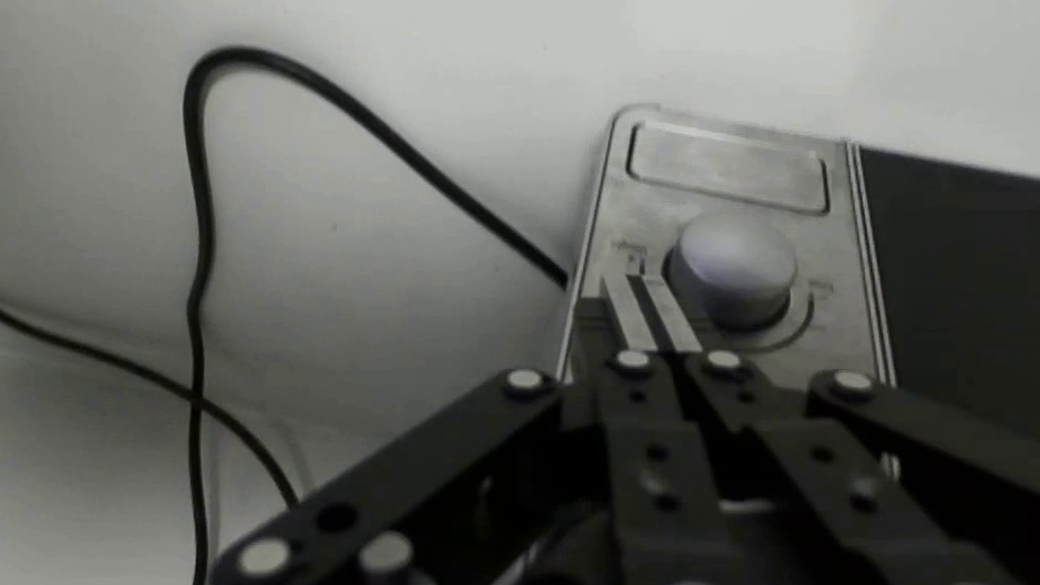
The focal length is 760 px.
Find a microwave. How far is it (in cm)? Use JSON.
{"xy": [1016, 303], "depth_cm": 20.4}
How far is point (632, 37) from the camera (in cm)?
25.7
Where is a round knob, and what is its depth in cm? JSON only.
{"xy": [733, 268], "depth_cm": 19.1}
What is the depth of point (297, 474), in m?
0.486
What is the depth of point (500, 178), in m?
0.316
